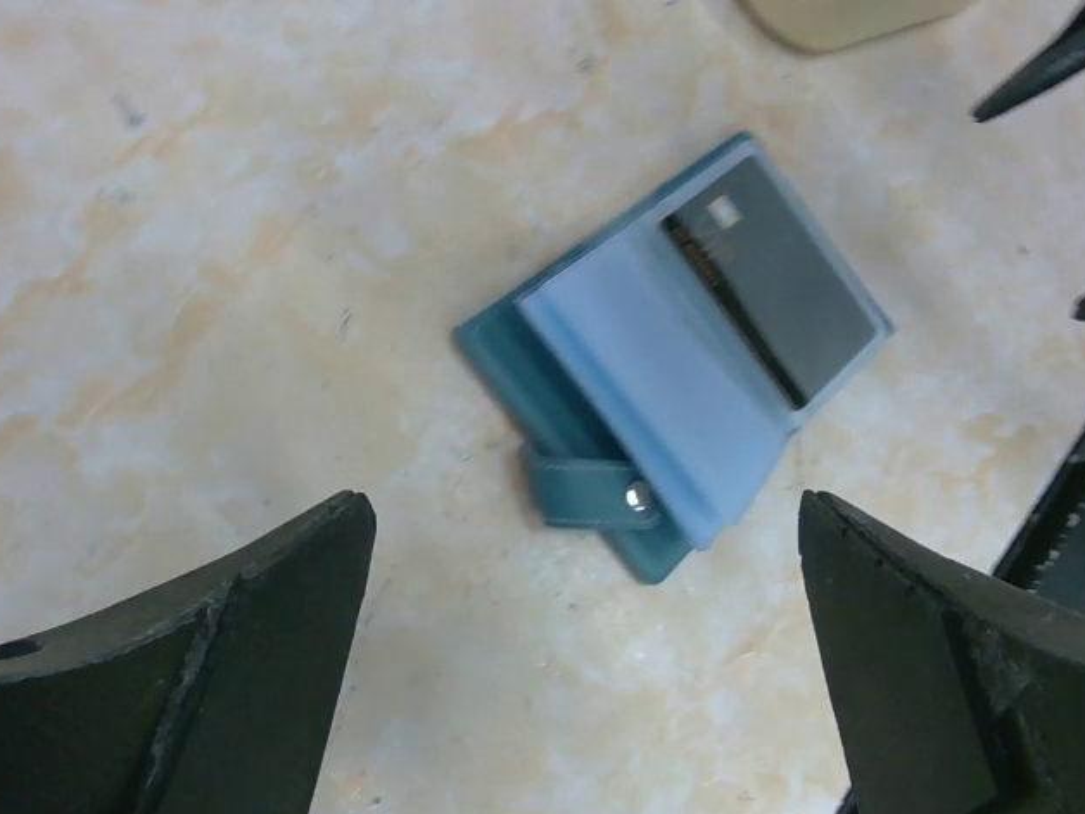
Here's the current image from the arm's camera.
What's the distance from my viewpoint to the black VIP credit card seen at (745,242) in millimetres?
Its depth is about 276 mm.
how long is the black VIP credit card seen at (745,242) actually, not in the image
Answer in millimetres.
About 85 mm.
